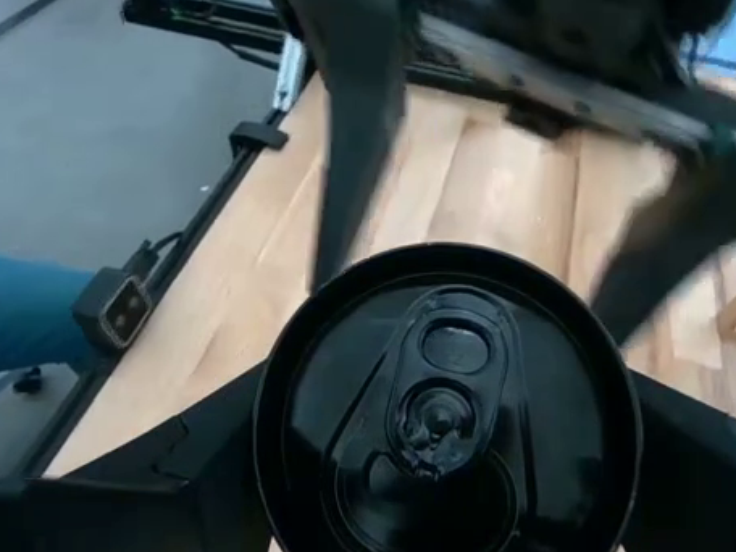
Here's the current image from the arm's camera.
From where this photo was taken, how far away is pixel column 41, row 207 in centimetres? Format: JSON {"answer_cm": 161}
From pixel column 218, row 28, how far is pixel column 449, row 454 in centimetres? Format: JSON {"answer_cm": 74}
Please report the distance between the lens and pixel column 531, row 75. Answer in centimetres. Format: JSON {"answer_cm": 13}
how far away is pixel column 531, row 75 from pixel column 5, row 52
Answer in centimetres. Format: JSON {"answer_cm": 259}
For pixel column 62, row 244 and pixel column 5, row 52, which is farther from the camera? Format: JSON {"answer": "pixel column 5, row 52"}
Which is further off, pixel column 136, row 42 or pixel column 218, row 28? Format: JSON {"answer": "pixel column 136, row 42"}
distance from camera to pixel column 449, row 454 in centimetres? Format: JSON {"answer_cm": 7}
